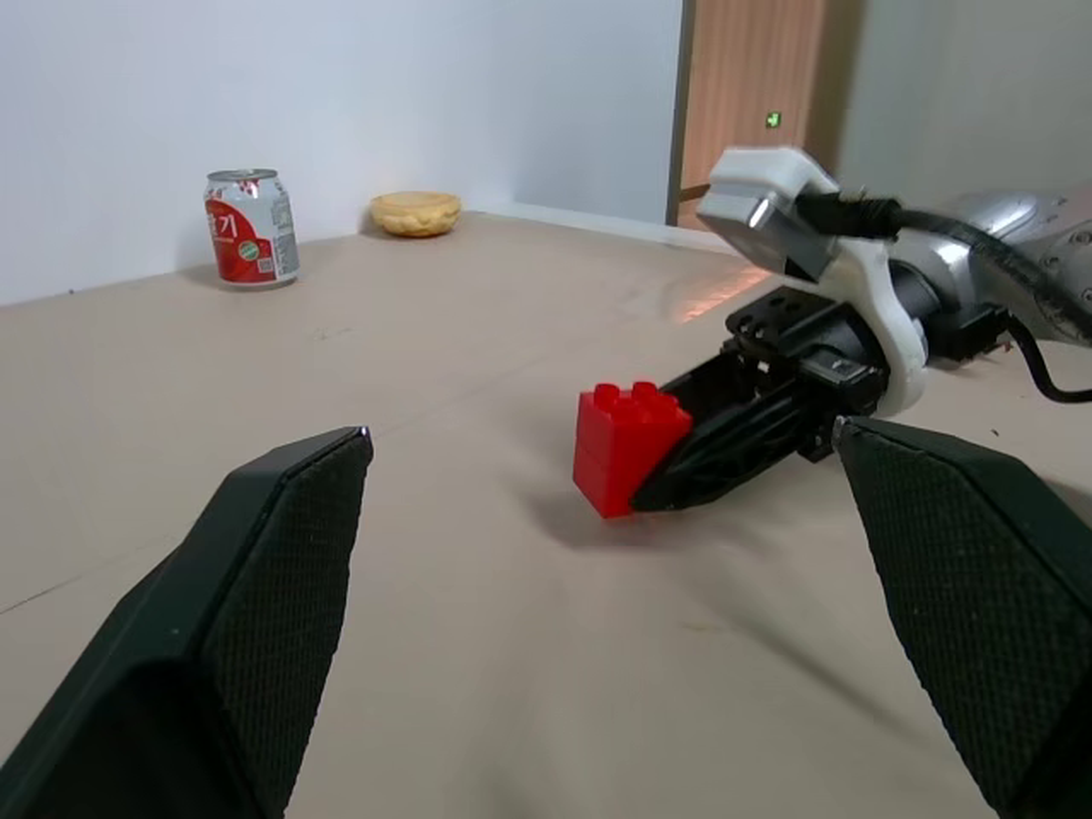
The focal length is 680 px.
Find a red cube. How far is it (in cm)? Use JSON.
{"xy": [630, 447], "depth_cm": 23.4}
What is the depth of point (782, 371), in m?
0.244
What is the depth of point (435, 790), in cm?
16.5
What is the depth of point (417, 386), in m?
0.390
